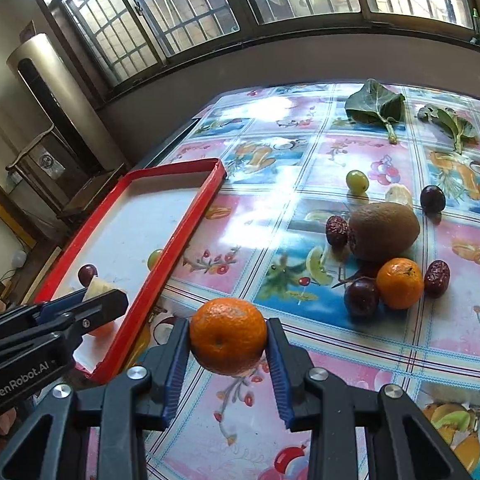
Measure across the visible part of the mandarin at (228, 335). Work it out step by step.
Actual size ≈ 3.7 cm
Endpoints: (228, 297), (228, 375)
Apparent size = 375 - 297 = 78 px
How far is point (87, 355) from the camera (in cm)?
22.8
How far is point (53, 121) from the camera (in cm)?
129.8
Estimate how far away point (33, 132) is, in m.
1.360
